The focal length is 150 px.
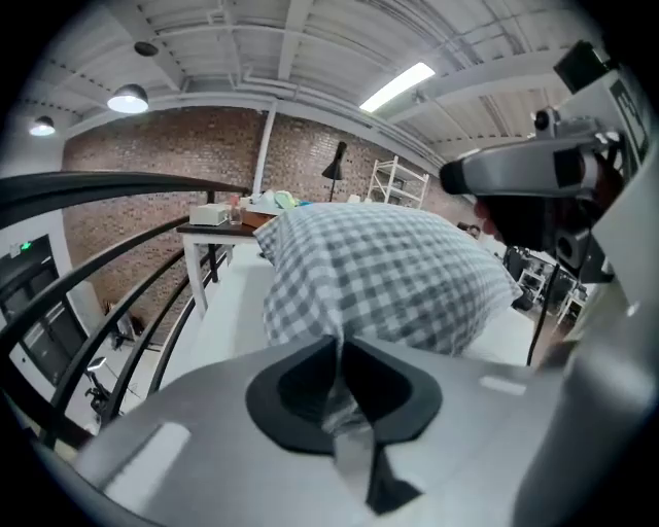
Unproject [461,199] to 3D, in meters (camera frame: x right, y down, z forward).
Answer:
(4.293, -2.063, 4.207)

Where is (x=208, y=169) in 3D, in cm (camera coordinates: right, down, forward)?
(-213.0, -154.1, 199.1)

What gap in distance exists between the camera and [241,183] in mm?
2285

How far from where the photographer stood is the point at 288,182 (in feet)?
8.35

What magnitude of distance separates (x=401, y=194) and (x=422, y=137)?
1.70m

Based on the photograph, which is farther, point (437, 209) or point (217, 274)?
point (437, 209)

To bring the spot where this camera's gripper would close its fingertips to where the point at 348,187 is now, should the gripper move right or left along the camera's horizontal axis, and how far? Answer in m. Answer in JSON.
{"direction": "right", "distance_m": 0.272}

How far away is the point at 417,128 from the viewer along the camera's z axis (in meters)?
2.46

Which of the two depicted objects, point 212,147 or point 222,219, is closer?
point 222,219

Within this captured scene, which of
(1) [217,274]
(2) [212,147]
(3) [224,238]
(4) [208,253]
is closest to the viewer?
(3) [224,238]

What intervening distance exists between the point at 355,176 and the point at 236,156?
7.307 ft

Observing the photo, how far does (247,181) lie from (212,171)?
65.6 cm

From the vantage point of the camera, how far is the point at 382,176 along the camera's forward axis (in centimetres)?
302.8

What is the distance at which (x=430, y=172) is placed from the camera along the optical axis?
3.37 m

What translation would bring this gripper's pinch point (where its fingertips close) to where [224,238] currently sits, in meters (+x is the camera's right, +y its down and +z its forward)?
(-0.505, -0.153, 0.511)

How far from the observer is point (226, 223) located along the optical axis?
0.69 meters

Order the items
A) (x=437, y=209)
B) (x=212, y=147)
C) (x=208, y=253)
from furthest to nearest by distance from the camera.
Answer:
(x=437, y=209) → (x=212, y=147) → (x=208, y=253)

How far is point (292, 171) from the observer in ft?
8.18

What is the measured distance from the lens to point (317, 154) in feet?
8.25

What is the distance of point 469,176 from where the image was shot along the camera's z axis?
0.198 ft

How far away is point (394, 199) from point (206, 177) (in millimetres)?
3834

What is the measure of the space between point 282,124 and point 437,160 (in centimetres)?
342.5

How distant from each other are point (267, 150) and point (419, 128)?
306.4cm

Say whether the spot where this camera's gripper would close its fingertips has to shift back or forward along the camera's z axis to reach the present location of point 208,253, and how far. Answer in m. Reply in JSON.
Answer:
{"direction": "forward", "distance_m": 1.029}

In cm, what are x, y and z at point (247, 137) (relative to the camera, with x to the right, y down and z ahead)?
(-146.1, -207.1, 202.2)

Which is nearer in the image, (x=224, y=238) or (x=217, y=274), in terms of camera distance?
(x=224, y=238)

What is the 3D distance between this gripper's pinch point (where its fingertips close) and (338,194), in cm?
311.2
